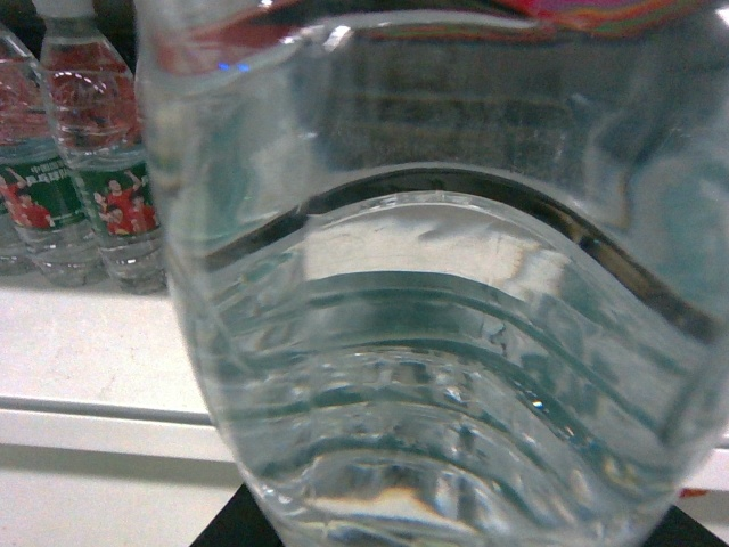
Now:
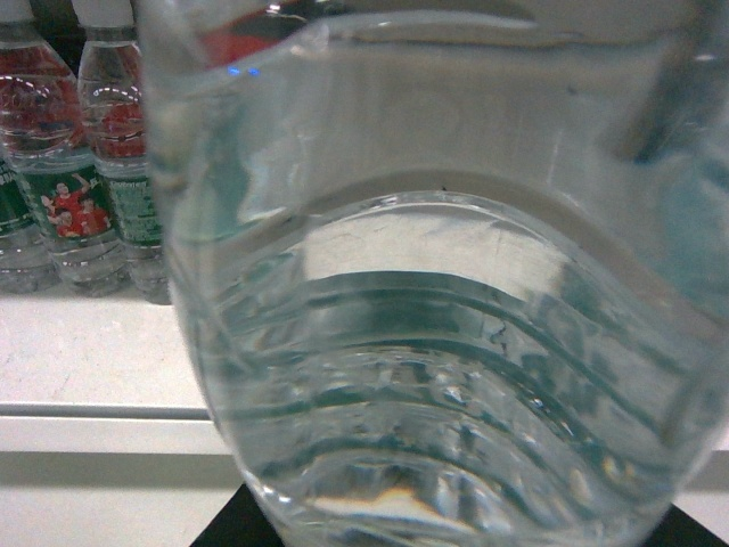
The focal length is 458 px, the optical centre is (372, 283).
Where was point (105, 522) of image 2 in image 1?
[142, 515]
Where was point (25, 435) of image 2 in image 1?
[73, 434]
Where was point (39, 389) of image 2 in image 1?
[86, 387]
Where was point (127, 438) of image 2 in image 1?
[171, 442]
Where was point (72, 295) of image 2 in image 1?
[118, 292]
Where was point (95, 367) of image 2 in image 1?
[140, 367]
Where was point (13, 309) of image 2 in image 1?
[62, 303]
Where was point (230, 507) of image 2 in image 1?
on the gripper
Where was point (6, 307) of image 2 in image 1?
[55, 301]
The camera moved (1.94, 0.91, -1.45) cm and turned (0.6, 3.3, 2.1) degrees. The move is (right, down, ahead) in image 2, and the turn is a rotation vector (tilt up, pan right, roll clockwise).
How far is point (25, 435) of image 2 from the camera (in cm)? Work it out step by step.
In image 1: (73, 434)
Lens distortion: small
With the camera's turn undone = (73, 434) rotated by (-0.6, -3.3, -2.1) degrees = (39, 457)
Disparity in y = 457 - 435 = 22 px
Pixels from centre = 457 - 283 = 174 px
Depth = (focal length * move down - pixels from centre * move ahead) / disparity = (458 * 0.91 - 174 * (-1.45)) / 22 = (416.78 - (-252.3)) / 22 = 669.08 / 22 = 30.4 cm
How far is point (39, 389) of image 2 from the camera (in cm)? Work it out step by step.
In image 1: (86, 387)
Lens distortion: small
With the camera's turn undone = (86, 387) rotated by (-0.6, -3.3, -2.1) degrees = (51, 408)
Disparity in y = 408 - 389 = 19 px
Pixels from centre = 408 - 283 = 125 px
Depth = (focal length * move down - pixels from centre * move ahead) / disparity = (458 * 0.91 - 125 * (-1.45)) / 19 = (416.78 - (-181.25)) / 19 = 598.03 / 19 = 31.5 cm
